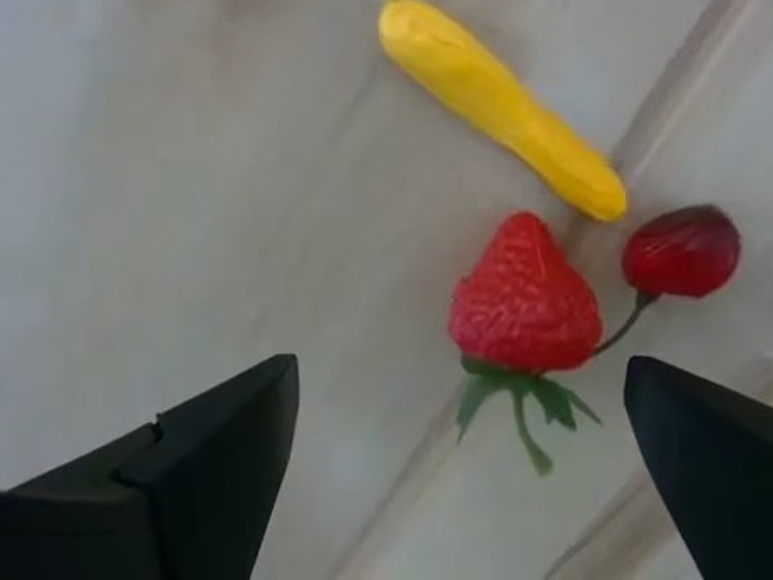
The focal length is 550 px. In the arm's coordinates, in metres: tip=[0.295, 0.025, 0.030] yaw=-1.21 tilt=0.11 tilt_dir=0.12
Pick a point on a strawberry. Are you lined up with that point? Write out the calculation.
Strawberry: at (523, 321)
Where the gripper would land: (460, 359)
Error right in the image ≈ 0.012 m
Error up in the image ≈ 0.012 m
Image right, in the arm's axes = (cos(yaw), sin(yaw)) = (cos(-1.21), sin(-1.21)) = (0.353, -0.936)
Image up, in the arm's axes = (-sin(yaw), cos(yaw)) = (0.936, 0.353)
Move = error right × image right + error up × image up = 0.012 × (0.353, -0.936) + 0.012 × (0.936, 0.353) = (0.015, -0.007) m
Goal = tip + move = (0.295, 0.025) + (0.015, -0.007) = (0.310, 0.018) m
Distance to move = √(0.015² + (-0.007)²) = 0.017 m
Lined up (within 0.02 m)? 0.017 < 0.02, so yes
